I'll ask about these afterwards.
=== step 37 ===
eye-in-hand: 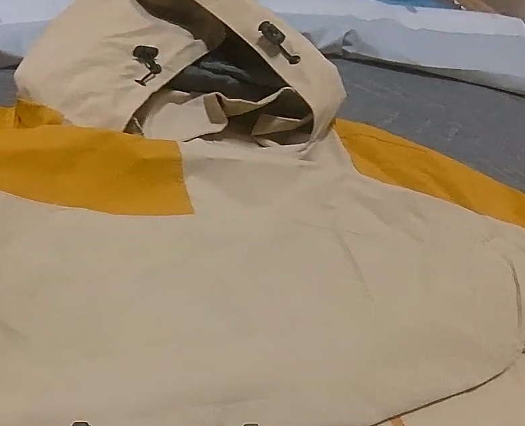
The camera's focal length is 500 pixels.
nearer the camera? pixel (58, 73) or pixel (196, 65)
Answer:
Pixel (58, 73) is nearer the lens.
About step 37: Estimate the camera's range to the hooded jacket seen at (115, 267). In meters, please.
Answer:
It's about 0.263 metres away.
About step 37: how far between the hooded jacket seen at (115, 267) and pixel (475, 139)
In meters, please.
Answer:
Somewhere around 0.490 metres.
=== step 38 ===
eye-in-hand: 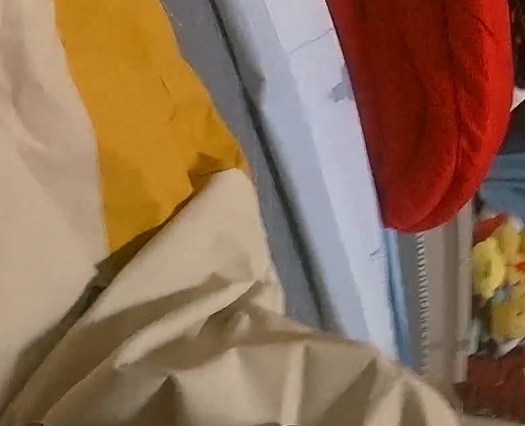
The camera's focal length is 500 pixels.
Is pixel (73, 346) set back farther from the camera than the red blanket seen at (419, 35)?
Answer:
No
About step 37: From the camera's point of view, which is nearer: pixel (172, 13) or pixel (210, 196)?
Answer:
Pretty sure it's pixel (210, 196).
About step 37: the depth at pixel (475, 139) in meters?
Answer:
I'd estimate 0.580 metres.
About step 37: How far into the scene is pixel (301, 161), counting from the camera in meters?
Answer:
It's about 0.369 metres away.
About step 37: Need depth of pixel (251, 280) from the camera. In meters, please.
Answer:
Its depth is about 0.289 metres.
